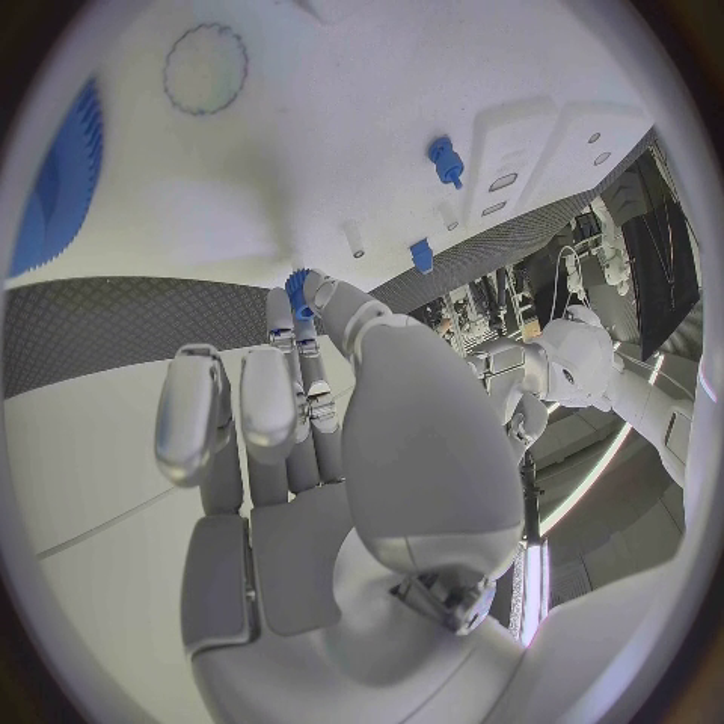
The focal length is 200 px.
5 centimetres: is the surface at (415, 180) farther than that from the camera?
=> Yep.
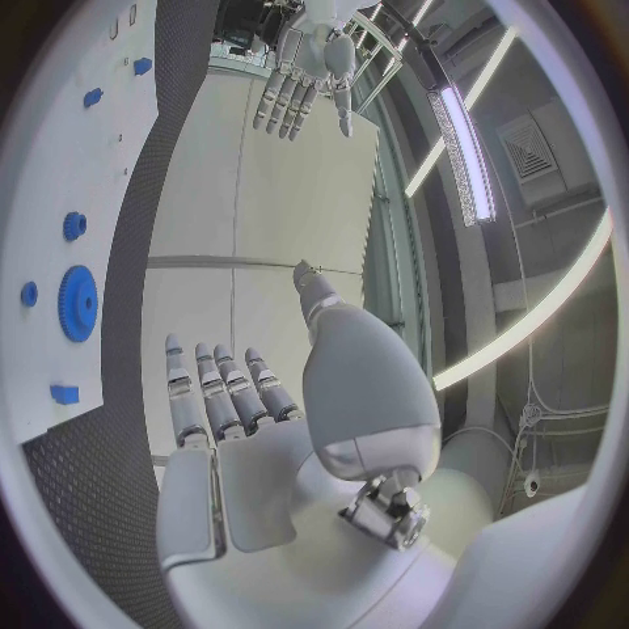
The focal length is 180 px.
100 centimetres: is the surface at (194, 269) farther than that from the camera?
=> Nope.
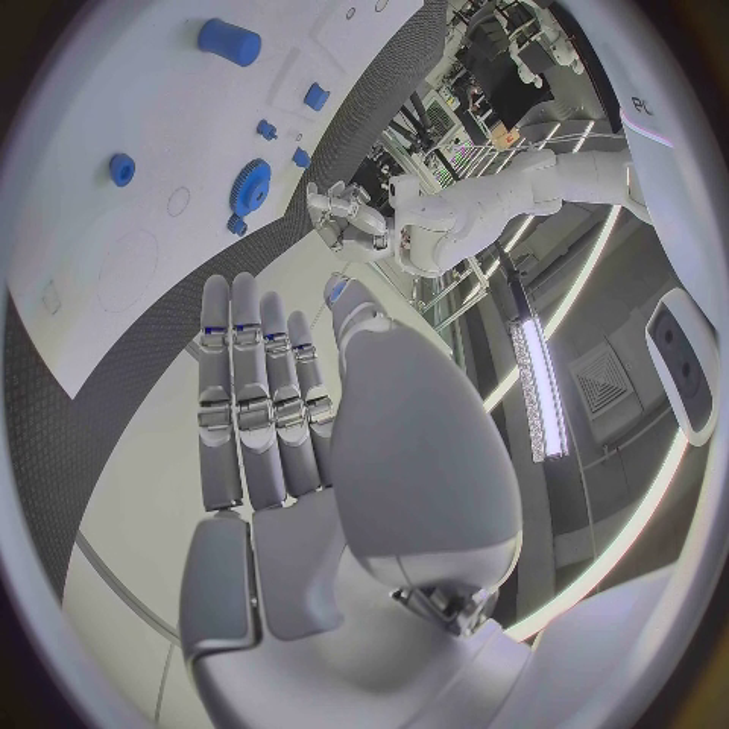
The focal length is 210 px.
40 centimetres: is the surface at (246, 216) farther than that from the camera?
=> Nope.
